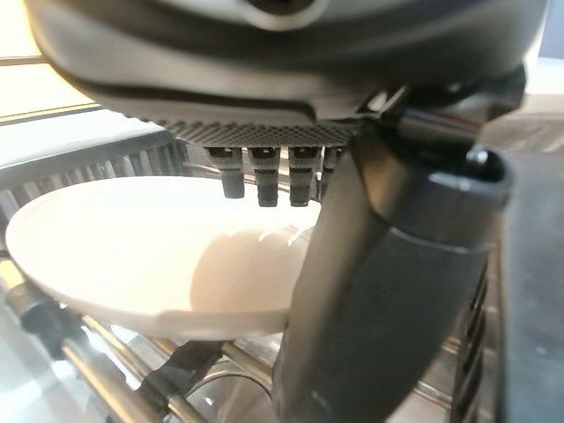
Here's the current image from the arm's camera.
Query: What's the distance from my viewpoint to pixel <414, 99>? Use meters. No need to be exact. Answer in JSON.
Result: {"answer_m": 0.05}
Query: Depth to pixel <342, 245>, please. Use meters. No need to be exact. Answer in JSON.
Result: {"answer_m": 0.06}
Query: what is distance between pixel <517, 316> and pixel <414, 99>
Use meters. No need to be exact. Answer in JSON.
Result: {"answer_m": 0.06}
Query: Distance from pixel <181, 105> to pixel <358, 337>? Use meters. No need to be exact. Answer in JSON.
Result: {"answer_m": 0.06}
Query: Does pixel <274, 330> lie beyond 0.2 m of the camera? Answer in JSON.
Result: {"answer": false}
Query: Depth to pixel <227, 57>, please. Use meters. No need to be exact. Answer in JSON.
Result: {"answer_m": 0.05}
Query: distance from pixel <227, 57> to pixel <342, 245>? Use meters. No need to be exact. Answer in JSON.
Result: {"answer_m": 0.04}
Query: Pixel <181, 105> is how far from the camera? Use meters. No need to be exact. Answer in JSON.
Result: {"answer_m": 0.06}
